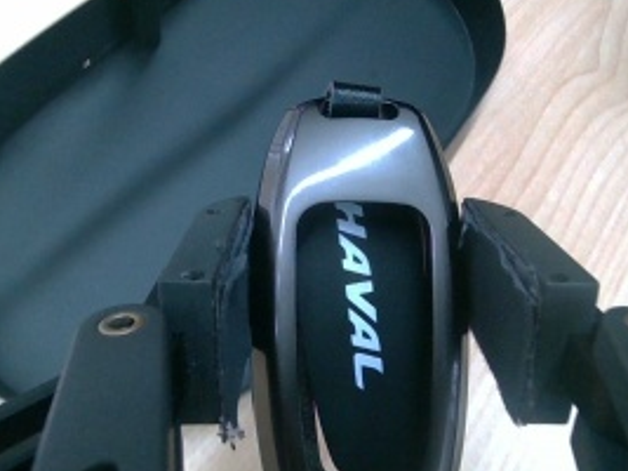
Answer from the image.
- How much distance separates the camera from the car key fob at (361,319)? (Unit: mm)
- That's 90 mm.
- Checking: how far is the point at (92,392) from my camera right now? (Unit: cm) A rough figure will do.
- That's 6 cm.
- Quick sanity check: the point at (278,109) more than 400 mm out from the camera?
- no
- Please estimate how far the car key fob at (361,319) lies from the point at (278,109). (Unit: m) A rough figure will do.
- The distance is about 0.17 m.
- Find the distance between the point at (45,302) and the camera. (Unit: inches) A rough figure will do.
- Roughly 8 in from the viewpoint.
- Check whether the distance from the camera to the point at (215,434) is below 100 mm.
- no
